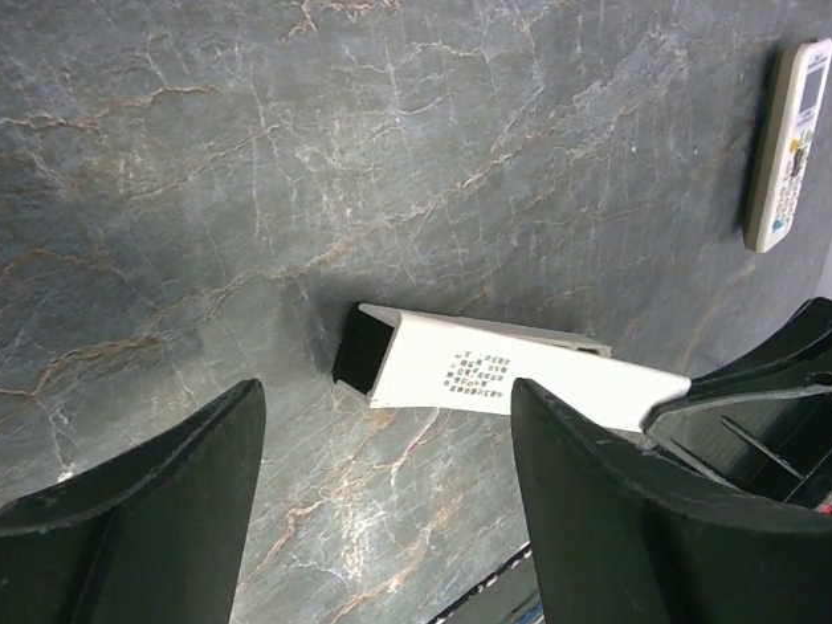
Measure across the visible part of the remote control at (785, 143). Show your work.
Physical size ≈ 12.9 cm
Edge pixels: (761, 251), (809, 42)
Apparent size = √((809 − 761)² + (251 − 42)²) = 214 px
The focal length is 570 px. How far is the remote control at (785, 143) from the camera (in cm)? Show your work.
Depth = focal length × physical size ÷ apparent size = 570 × 12.9 ÷ 214 = 34.4 cm
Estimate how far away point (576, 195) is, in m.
0.257
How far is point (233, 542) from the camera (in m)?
0.117
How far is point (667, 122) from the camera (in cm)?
29.1
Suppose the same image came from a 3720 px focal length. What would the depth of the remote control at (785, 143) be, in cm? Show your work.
Depth = focal length × physical size ÷ apparent size = 3720 × 12.9 ÷ 214 = 224.2 cm
